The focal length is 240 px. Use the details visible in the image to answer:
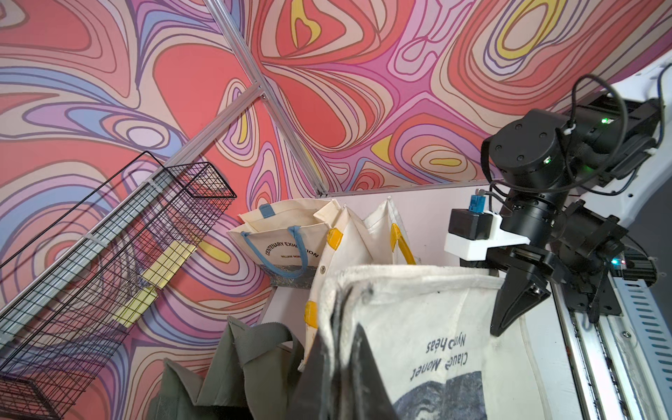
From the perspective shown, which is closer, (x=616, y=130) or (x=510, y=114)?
(x=616, y=130)

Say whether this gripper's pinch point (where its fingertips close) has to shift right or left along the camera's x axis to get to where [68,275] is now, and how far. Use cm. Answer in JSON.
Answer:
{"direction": "left", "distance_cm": 44.3}

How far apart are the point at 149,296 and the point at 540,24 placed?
33.96 inches

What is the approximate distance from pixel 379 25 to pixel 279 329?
0.663m

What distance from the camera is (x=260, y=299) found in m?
0.776

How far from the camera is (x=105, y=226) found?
0.430 metres

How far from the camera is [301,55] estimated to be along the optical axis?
683 millimetres

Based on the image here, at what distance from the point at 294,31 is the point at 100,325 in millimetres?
769

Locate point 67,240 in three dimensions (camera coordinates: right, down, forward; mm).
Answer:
(-482, 57, 418)

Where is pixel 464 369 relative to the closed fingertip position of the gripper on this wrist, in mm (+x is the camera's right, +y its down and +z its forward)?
(121, 96, 129)

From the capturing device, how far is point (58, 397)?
0.402 metres

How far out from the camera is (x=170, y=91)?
0.570 metres

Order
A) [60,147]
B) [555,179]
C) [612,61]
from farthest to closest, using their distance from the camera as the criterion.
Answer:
[612,61]
[60,147]
[555,179]

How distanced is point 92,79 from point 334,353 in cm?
66.6

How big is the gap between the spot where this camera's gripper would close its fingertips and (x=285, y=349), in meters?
0.380

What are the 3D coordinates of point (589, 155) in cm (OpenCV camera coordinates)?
(27.3, -5.1, 25.4)

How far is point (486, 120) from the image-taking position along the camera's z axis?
642 millimetres

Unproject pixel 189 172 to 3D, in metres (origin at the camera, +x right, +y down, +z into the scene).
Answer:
(-0.374, -0.081, 0.591)

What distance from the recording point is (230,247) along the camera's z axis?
2.269 ft

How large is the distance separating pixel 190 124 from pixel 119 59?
165 millimetres

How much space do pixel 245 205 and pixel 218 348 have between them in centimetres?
45.6

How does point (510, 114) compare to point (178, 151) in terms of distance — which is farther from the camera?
point (510, 114)

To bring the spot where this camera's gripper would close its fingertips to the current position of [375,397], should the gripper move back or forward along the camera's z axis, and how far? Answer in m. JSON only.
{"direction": "back", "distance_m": 0.034}

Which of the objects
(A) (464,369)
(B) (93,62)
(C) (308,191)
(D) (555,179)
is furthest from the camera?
(C) (308,191)

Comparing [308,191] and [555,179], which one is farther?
[308,191]

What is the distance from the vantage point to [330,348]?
7.7 cm

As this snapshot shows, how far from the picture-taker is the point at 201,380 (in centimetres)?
35.1
